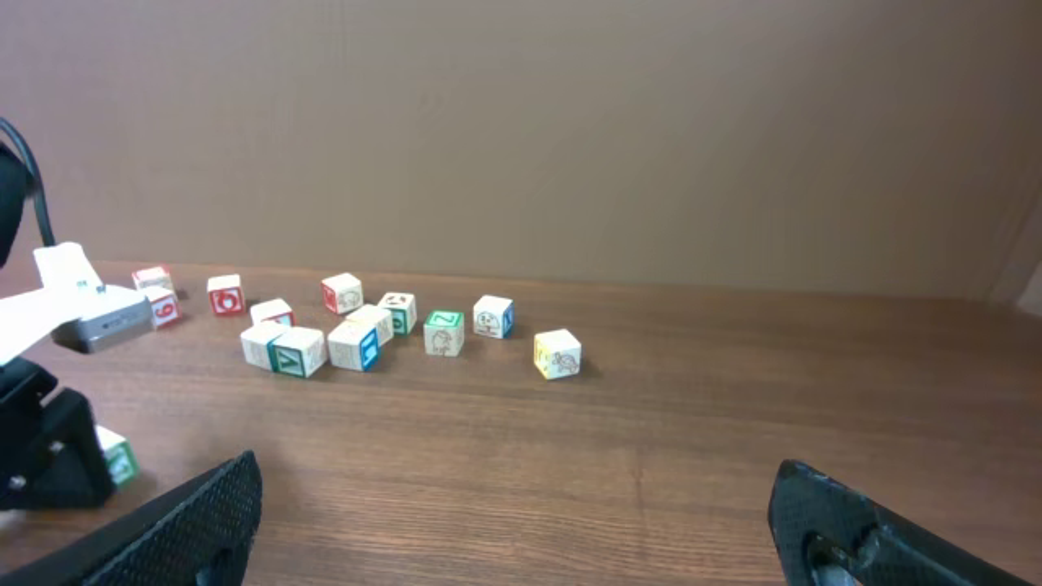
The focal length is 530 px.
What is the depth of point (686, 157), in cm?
56.7
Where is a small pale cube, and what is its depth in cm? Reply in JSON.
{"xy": [559, 349], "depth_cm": 44.2}
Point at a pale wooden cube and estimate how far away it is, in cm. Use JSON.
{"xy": [342, 287], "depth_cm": 53.8}
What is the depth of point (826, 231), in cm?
59.2
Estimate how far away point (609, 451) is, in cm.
37.2
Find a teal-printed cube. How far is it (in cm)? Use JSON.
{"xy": [121, 461], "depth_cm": 32.5}
